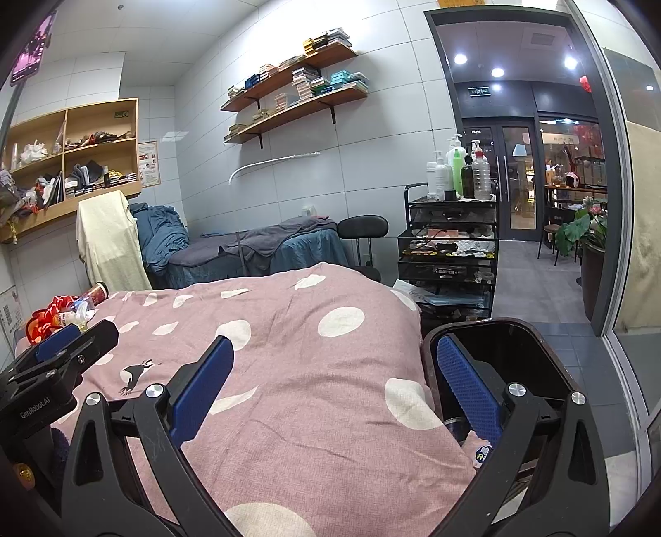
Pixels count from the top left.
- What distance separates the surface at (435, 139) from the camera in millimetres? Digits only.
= 1167
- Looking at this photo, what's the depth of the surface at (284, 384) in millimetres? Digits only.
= 242
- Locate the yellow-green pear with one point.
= yellow-green pear not visible
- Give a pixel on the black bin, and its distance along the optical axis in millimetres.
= (508, 351), 375 mm
